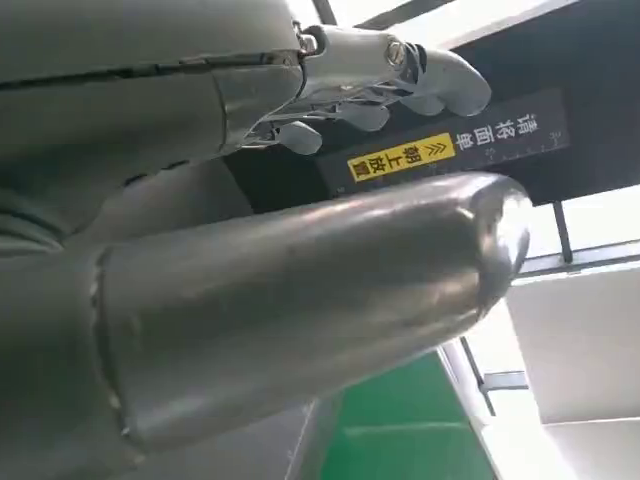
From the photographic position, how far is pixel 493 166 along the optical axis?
0.927 ft

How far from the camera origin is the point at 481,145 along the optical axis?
27.7 centimetres

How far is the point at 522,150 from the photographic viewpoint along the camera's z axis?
27.0 centimetres

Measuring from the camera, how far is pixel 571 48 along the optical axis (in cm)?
23.0

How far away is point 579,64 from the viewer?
23.3cm

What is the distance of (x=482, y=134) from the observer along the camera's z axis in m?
0.27

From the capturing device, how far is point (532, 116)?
25.7 centimetres
